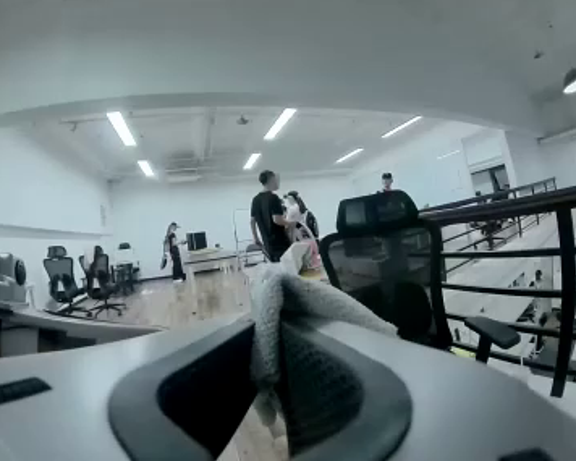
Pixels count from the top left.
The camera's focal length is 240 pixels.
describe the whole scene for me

It's a bright, white-walled office with a wood-look floor and long ceiling lights. Several people are standing around in the background, with black mesh office chairs on the left and a large one close by on the right. A black railing runs along the right side, overlooking a lower area.

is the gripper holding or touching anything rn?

Yes, there's a light grey knitted-looking cloth between its jaws.

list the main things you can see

office chairs, people, tables, black railing, ceiling lights, grey cloth

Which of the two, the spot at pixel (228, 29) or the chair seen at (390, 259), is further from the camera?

The spot at pixel (228, 29).

